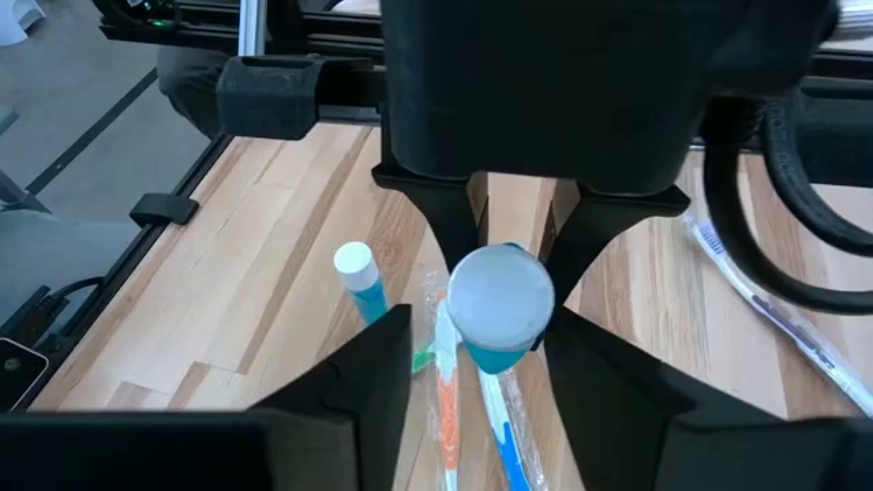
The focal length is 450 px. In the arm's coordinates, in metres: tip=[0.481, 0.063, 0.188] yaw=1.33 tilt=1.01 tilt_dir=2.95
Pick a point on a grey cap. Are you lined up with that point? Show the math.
Grey cap: at (501, 295)
Spot straight below the gripper: (480, 322)
Gap right in the image: about 0.005 m
Gap up in the image: about -0.002 m
Image right, in the arm's axes = (cos(yaw), sin(yaw)) = (cos(1.33), sin(1.33)) = (0.238, 0.971)
Image up, in the arm's axes = (-sin(yaw), cos(yaw)) = (-0.971, 0.238)
Move = gap right * image right + gap up * image up = 0.005 * (0.238, 0.971) + (-0.002) * (-0.971, 0.238) = (0.003, 0.004) m
New position = tip + move = (0.481, 0.063) + (0.003, 0.004) = (0.484, 0.067) m
Length of the move = sqrt(0.003^2 + 0.004^2) = 0.005 m
Lined up (within 0.02 m)? 0.005 < 0.02, so yes
